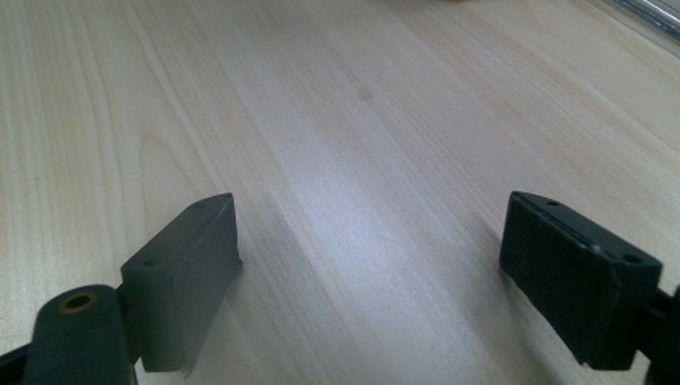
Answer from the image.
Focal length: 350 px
What is the distance between the camera and the wooden table at column 337, row 105?
A. 0.064 m
B. 0.133 m
C. 0.274 m

B. 0.133 m

What's the distance to the surface at column 68, row 297 from the camera position?
A. 0.057 m
B. 0.103 m

A. 0.057 m

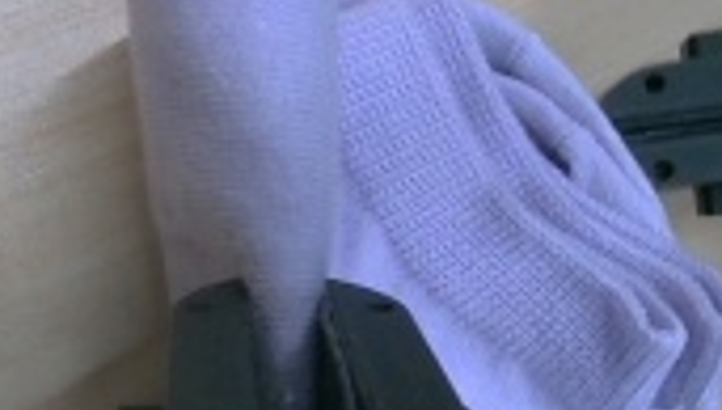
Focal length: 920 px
What is the distance between the camera and the sock at column 479, row 192?
A. 0.232 m
B. 0.859 m
C. 0.121 m
D. 0.447 m

C. 0.121 m

What's the distance to the surface at column 517, row 2 from the camera position?
A. 0.102 m
B. 0.171 m

B. 0.171 m

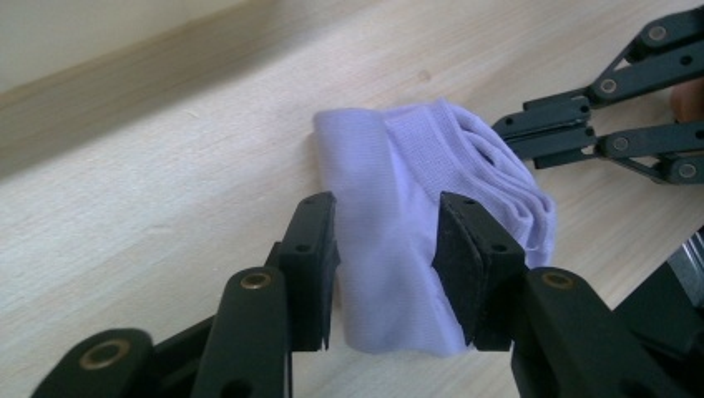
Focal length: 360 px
What is the distance between the camera and the surface at column 374, row 171?
A. 0.057 m
B. 0.111 m

B. 0.111 m

What's the distance to the cloth at column 399, row 216 from the camera position?
A. 0.250 m
B. 0.117 m
C. 0.533 m
D. 1.141 m

B. 0.117 m

